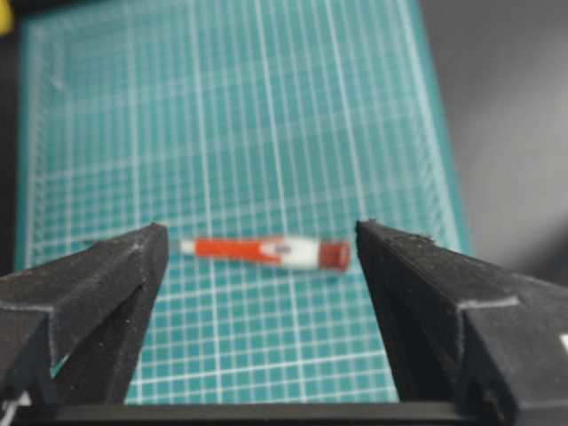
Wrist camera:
- what is distance of the spot at 321,295 to the camera
Answer in cm. Just the number.
= 35
- Which has the lower depth value, the spot at 179,60 or the spot at 185,393?
= spot at 185,393
- What is the direct line distance between the spot at 334,267 and the spot at 185,393? Answer in cm. Just the number.
= 12
- What's the straight distance from the spot at 284,161 over to the spot at 321,295? Answer in cm. Just the number.
= 9
- Can you tell if the spot at 443,323 is more than 4 cm away from the camera? Yes or no?
= yes
- Tell me the distance from the viewpoint to the spot at 284,161. Answer in cm. Just the number.
= 38
- Which of the spot at 334,267 and the spot at 493,328 is at the greater distance from the camera?
= spot at 334,267
- What is the true 3D distance from the spot at 493,328 to the spot at 179,60? Answer in cm. Just the number.
= 38
